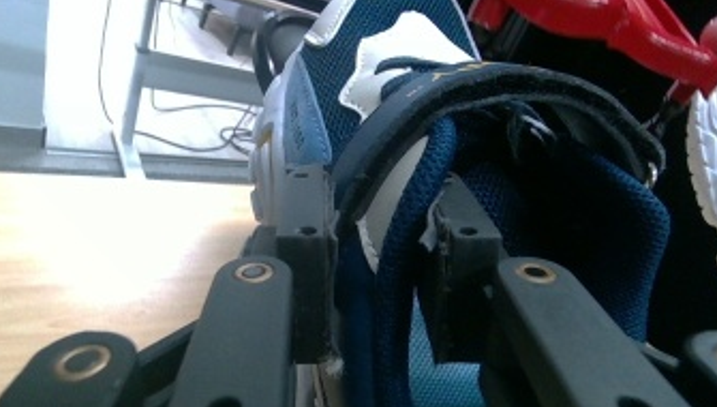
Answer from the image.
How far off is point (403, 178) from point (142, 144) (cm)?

Somewhere around 198.0 cm.

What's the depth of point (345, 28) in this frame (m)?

0.170 m.

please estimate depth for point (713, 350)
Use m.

Roughly 0.062 m from the viewpoint.

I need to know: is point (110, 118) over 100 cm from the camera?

Yes

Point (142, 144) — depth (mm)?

The depth is 1852 mm.

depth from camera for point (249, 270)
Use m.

I'd estimate 0.076 m.

